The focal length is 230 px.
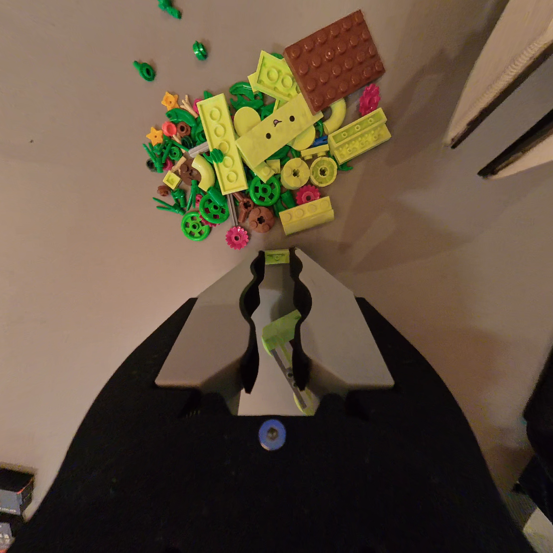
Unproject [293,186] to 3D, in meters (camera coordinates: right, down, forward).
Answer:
(0.010, -0.053, 0.136)

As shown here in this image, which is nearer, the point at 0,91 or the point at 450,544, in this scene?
the point at 450,544

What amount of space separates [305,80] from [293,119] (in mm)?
17

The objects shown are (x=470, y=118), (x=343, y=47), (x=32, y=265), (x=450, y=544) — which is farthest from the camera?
(x=32, y=265)

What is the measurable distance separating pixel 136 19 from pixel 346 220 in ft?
0.53

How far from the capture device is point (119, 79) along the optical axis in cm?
13.3

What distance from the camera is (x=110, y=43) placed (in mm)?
129

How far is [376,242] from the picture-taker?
155mm

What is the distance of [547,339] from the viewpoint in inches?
6.72

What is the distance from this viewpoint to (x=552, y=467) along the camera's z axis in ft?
0.53

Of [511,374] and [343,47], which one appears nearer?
[343,47]

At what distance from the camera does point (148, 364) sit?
0.226 ft

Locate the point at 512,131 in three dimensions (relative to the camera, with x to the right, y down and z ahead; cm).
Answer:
(13.8, -8.5, 13.6)

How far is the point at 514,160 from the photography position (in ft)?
0.21

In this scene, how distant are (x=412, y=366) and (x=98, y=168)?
0.642 ft

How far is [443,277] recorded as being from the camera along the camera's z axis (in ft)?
0.53

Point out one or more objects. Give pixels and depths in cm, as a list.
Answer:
- beige counter [75, 269]: 16.5 cm
- brown studded plate [333, 58]: 12.0 cm
- long lime-green curved-top brick [306, 215]: 14.4 cm
